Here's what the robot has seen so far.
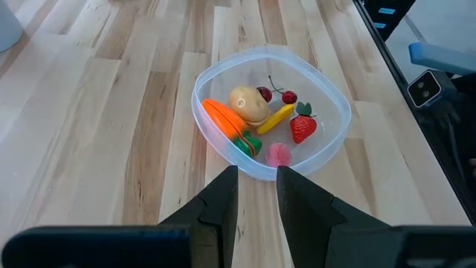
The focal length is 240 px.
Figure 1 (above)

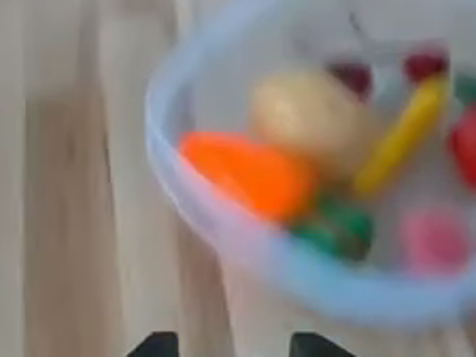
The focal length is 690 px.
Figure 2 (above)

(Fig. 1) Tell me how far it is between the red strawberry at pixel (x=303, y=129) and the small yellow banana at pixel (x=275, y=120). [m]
~0.04 m
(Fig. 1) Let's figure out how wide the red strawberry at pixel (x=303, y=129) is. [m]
~0.03 m
